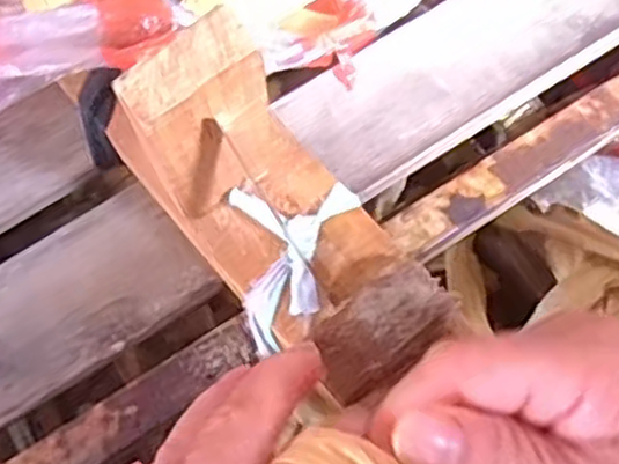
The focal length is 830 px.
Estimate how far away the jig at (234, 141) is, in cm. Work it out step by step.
Opposite edges: (151, 55), (398, 377)
Physical size ≈ 13.7 cm
Apparent size = sqrt((398 - 151)^2 + (377 - 55)^2) = 406 px
Distance = focal length * physical size / apparent size = 830 * 13.7 / 406 = 28.0 cm
